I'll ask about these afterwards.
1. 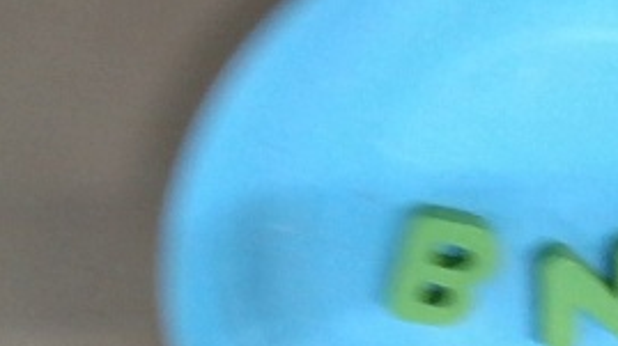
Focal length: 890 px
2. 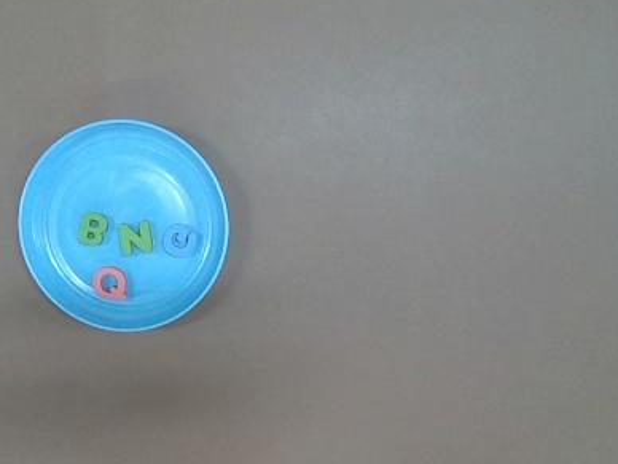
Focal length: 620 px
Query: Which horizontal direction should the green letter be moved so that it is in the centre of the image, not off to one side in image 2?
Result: Right.
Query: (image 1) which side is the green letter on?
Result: Right.
